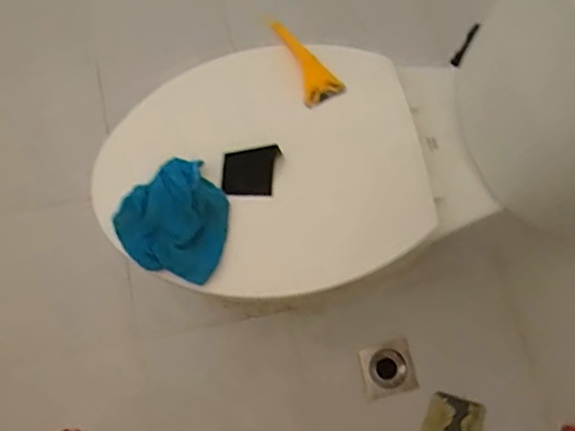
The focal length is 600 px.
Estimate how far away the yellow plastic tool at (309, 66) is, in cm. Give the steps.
Edge pixels: (274, 20), (317, 105)
Actual size across the line of sight: about 13.2 cm
Apparent size = sqrt((317 - 274)^2 + (105 - 20)^2) = 95 px
Depth = focal length * actual size / apparent size = 600 * 13.2 / 95 = 83.4 cm
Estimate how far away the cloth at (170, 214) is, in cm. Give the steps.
Edge pixels: (196, 160), (197, 285)
Actual size across the line of sight: about 16.0 cm
Apparent size = sqrt((197 - 196)^2 + (285 - 160)^2) = 125 px
Depth = focal length * actual size / apparent size = 600 * 16.0 / 125 = 76.8 cm
